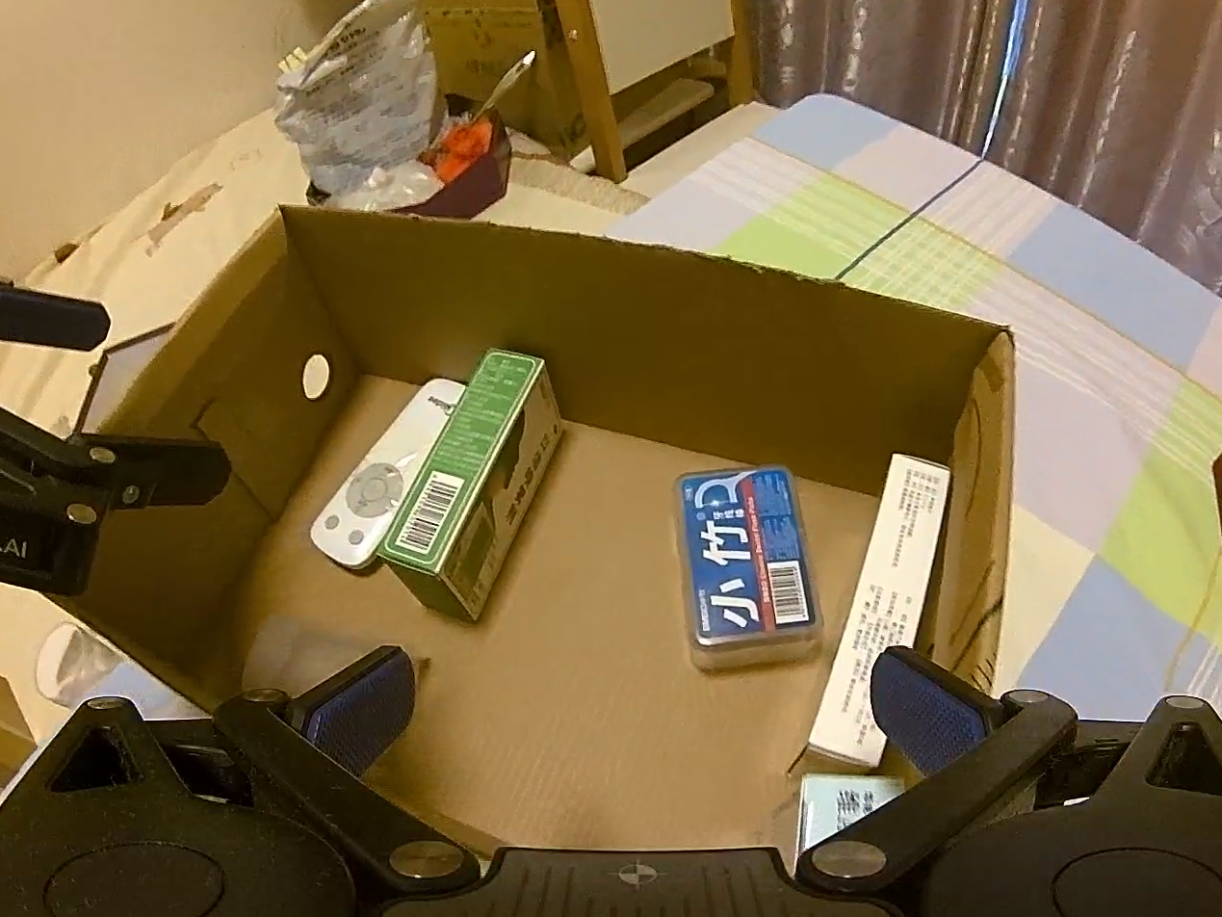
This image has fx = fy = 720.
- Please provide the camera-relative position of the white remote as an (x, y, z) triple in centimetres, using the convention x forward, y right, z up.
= (34.5, -13.4, -1.2)
